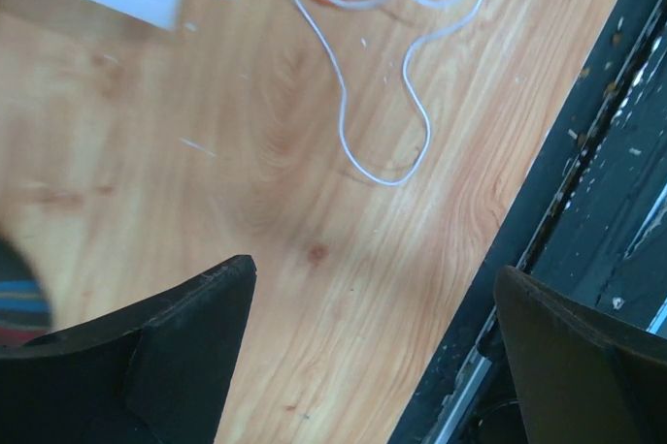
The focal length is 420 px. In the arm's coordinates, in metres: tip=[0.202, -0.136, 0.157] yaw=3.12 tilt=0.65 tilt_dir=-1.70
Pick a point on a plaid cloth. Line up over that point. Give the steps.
Plaid cloth: at (3, 309)
Spot straight below the gripper: (360, 197)
Error right in the picture ≈ -0.229 m
Error up in the picture ≈ -0.068 m
Picture right, in the arm's axes = (cos(yaw), sin(yaw)) = (cos(3.12), sin(3.12)) = (-1.000, 0.022)
Picture up, in the arm's axes = (-sin(yaw), cos(yaw)) = (-0.022, -1.000)
Move = error right × picture right + error up × picture up = -0.229 × (-1.000, 0.022) + (-0.068) × (-0.022, -1.000) = (0.230, 0.063) m
Target = tip + move = (0.202, -0.136) + (0.230, 0.063) = (0.432, -0.073) m
Distance to move = √(0.230² + 0.063²) = 0.238 m
Lined up already (within 0.02 m)? 0.238 ≥ 0.02, so no
